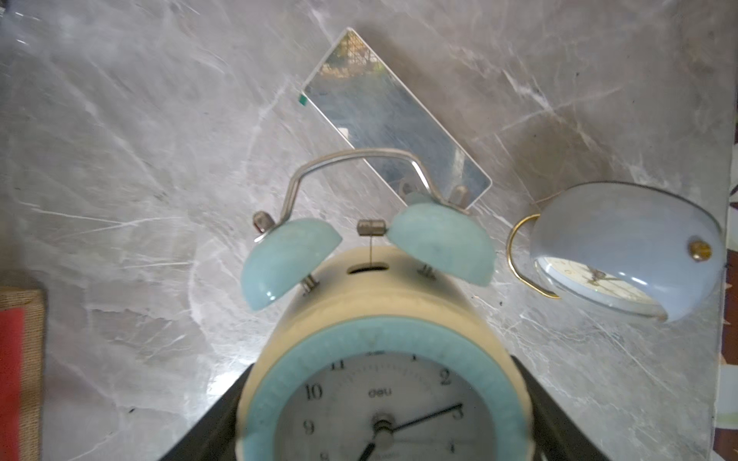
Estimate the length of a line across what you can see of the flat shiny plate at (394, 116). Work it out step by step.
Physical size ~ 16.3 cm
Edges: (321, 61), (482, 195)
Size in the image = sqrt((482 - 321)**2 + (195 - 61)**2) = 209 px
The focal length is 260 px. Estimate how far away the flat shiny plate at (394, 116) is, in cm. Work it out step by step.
Distance from the camera = focal length * physical size / size in the image = 260 * 16.3 / 209 = 20.3 cm
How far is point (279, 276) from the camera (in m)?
0.085
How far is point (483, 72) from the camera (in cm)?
22.8
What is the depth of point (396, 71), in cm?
22.9
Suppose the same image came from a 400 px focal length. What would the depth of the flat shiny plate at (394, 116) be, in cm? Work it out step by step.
Distance from the camera = focal length * physical size / size in the image = 400 * 16.3 / 209 = 31.2 cm
